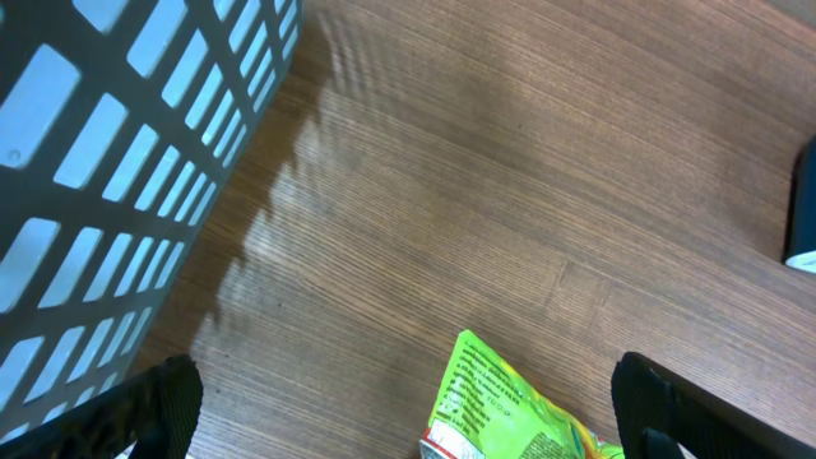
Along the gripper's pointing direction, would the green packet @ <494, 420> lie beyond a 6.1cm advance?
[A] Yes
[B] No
[A] Yes
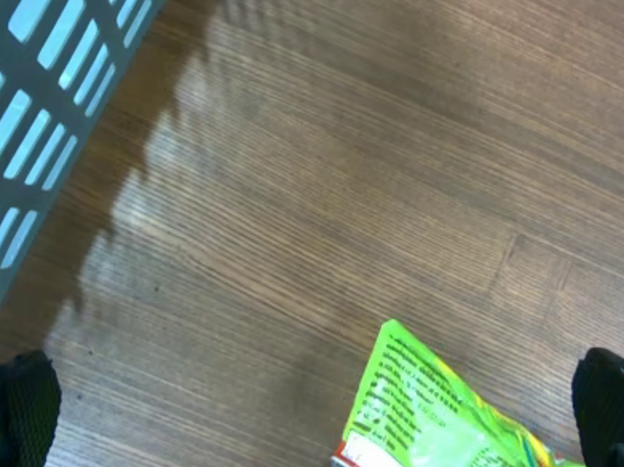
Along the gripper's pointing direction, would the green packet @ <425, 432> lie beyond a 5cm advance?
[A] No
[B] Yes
[B] Yes
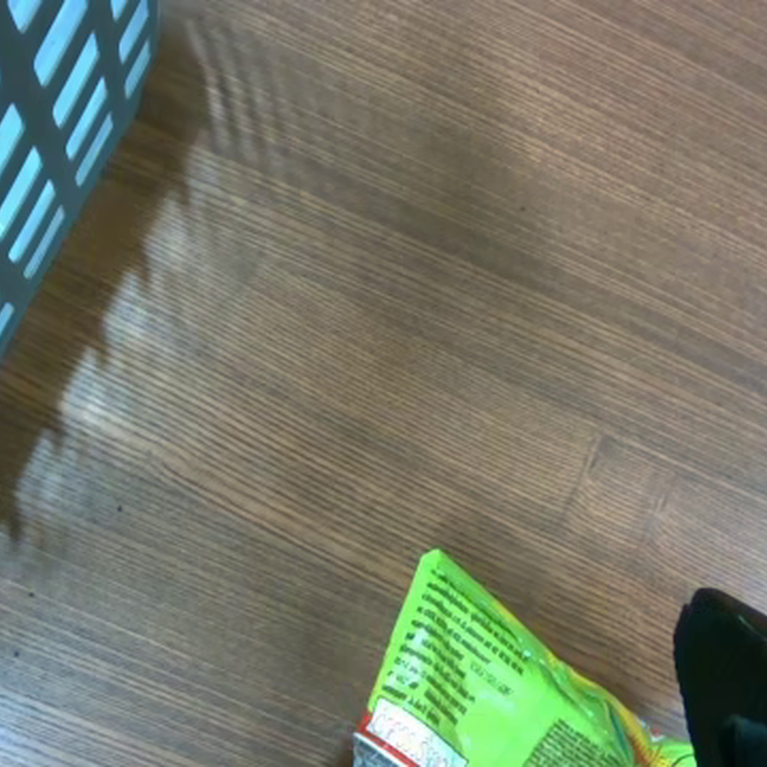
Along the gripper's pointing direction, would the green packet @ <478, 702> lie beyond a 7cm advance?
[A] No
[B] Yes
[B] Yes
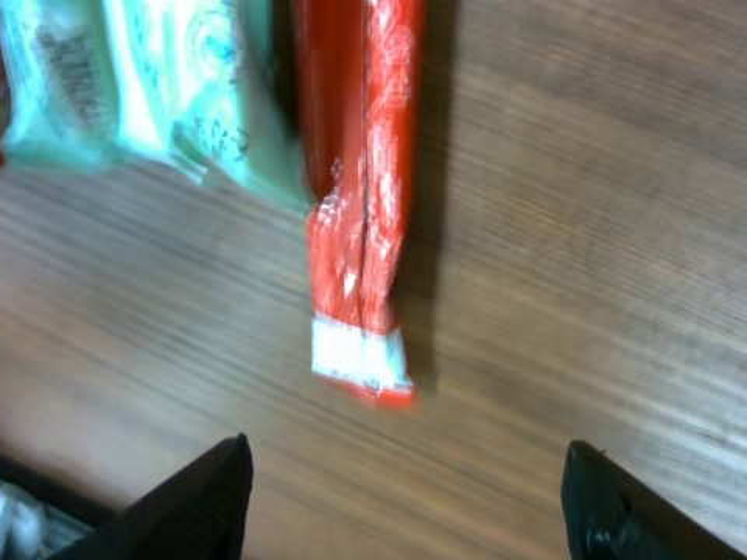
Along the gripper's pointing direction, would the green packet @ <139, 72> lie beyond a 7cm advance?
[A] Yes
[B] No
[B] No
